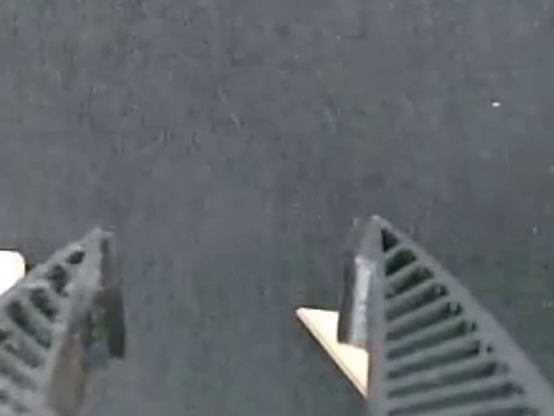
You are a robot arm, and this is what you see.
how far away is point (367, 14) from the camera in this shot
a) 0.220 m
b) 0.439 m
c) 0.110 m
a) 0.220 m
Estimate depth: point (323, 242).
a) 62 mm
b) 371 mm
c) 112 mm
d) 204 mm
d) 204 mm
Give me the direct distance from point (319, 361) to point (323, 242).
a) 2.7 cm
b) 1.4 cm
a) 2.7 cm
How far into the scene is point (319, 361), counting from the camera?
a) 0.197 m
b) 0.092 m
a) 0.197 m
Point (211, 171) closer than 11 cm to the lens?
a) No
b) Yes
a) No
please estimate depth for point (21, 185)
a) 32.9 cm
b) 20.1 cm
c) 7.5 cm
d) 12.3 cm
b) 20.1 cm
